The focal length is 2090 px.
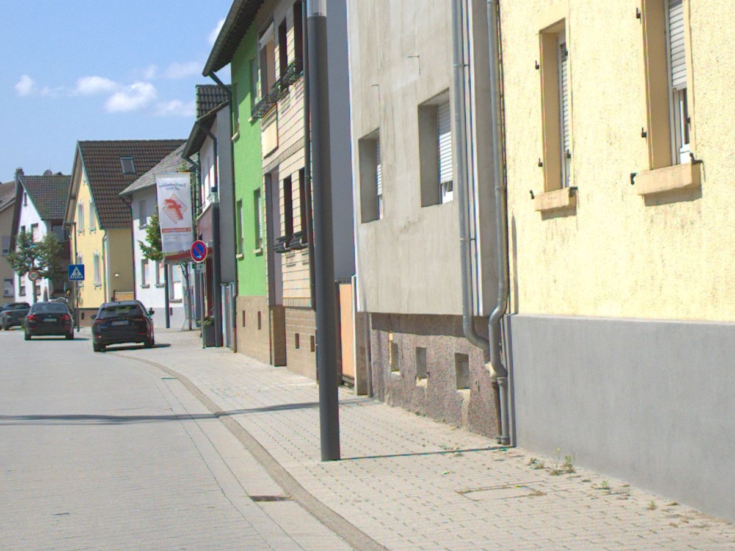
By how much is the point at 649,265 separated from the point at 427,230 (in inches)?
337

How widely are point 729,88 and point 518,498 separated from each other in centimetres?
364

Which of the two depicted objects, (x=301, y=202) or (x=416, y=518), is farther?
(x=301, y=202)

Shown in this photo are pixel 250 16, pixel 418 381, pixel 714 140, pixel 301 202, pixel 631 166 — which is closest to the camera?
pixel 714 140

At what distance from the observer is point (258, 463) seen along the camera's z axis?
63.3 feet

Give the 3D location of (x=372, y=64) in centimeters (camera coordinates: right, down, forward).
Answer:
(7, -272, 2723)

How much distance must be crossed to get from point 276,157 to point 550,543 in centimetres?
3328

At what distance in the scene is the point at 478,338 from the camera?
820 inches

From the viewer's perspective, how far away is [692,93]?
13868 millimetres

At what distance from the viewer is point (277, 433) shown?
2255cm

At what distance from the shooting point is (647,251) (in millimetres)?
14503

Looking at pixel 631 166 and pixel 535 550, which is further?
pixel 631 166

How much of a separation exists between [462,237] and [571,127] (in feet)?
12.4

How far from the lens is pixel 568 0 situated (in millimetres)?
16642

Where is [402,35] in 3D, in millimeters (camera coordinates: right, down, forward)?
(408, -2796, 24483)

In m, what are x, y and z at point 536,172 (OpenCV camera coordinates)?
(1.47, -0.89, 18.22)

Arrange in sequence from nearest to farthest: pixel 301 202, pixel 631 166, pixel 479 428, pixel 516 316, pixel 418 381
pixel 631 166
pixel 516 316
pixel 479 428
pixel 418 381
pixel 301 202

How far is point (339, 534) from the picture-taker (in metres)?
13.6

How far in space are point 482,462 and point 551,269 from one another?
5.66 feet

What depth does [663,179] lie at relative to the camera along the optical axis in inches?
546

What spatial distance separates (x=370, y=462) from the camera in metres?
18.4

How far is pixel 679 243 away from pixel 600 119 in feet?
7.57

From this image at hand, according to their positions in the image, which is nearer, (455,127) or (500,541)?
(500,541)
